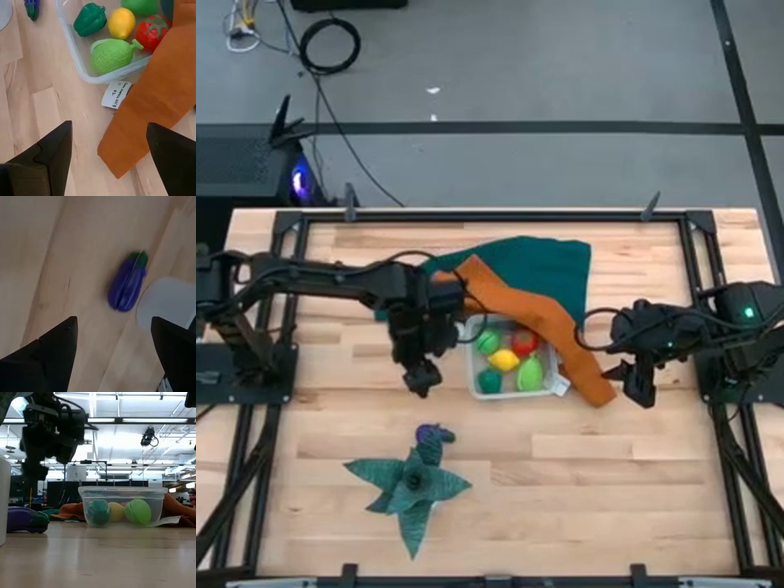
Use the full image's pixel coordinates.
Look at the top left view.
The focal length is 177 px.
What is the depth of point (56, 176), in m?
0.071
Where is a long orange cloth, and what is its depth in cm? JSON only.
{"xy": [180, 76], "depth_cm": 20.2}
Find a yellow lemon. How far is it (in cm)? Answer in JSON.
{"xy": [122, 23], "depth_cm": 26.5}
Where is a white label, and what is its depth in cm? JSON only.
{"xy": [115, 93], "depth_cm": 27.1}
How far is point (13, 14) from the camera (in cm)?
37.4
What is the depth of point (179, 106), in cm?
21.3
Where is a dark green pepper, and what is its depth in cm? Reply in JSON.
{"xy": [90, 19], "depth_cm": 27.7}
